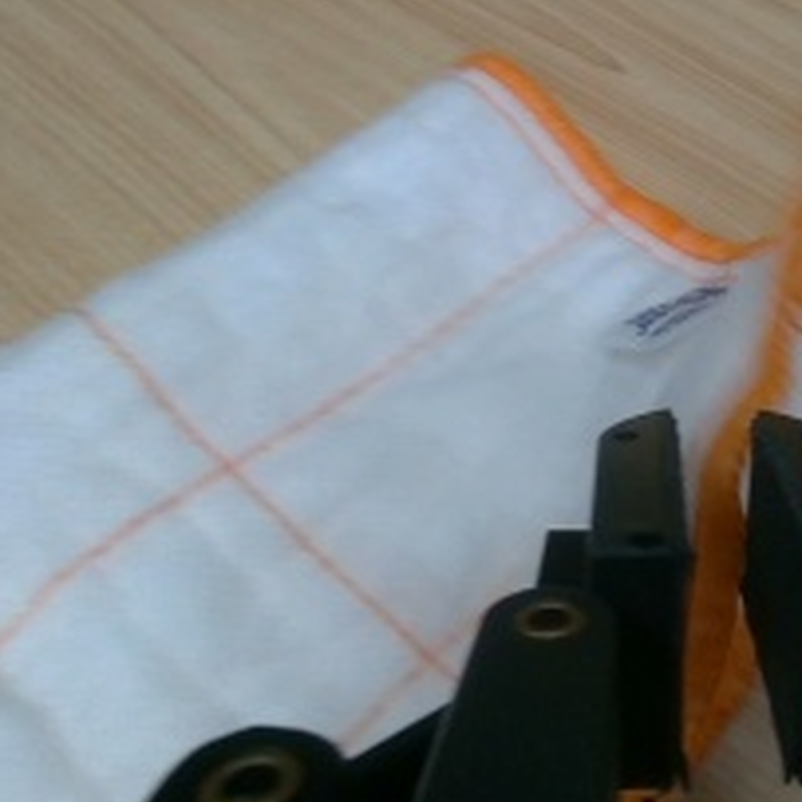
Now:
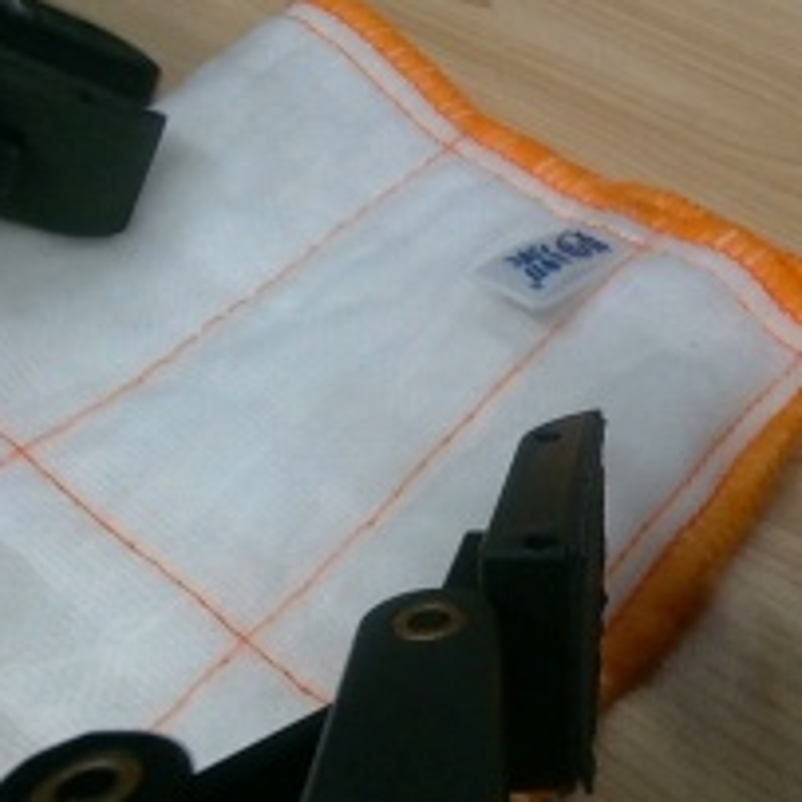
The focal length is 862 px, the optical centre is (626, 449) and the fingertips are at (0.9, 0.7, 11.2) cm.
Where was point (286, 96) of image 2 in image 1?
[459, 157]
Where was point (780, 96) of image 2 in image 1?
out of view
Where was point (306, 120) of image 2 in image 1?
[475, 181]
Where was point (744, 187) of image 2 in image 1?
out of view
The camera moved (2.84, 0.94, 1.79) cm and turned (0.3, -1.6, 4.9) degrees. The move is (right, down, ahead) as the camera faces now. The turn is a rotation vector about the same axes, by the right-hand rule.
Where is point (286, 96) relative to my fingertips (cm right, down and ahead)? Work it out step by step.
In image 1: (459, 157)
Lens distortion: small
With the camera's turn undone = (459, 157) rotated by (-0.3, 1.6, -4.9) degrees = (460, 178)
Disparity in x = 460 - 286 = 174 px
Pixels from centre = 460 - 626 = -166 px
Depth = (focal length * move right - pixels from centre * move ahead) / disparity = (862 * 2.84 - (-166) * 1.79) / 174 = (2448.08 - (-297.14)) / 174 = 2745.22 / 174 = 15.8 cm
Right of the camera = (x - centre x) * depth / focal length = (286 - 626) * 15.8 / 862 = -6.2 cm
Down from the camera = (y - centre y) * depth / focal length = (96 - 449) * 15.8 / 862 = -6.5 cm
From the fingertips = (right, down, depth) - fingertips = (-6.2, -6.5, 15.8) - (0.9, 0.7, 11.2) = (-7.1, -7.2, 4.6) cm
Between the fingers? no
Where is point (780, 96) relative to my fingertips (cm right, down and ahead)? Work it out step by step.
In image 1: out of view, so can't triangulate
Depth by eye ~ 18.3 cm
Right of the camera = (x - centre x) * depth / focal length = (780 - 626) * 18.3 / 862 = 3.3 cm
Down from the camera = (y - centre y) * depth / focal length = (96 - 449) * 18.3 / 862 = -7.5 cm
From the fingertips = (right, down, depth) - fingertips = (3.3, -7.5, 18.3) - (0.9, 0.7, 11.2) = (2.4, -8.2, 7.1) cm
Between the fingers? no
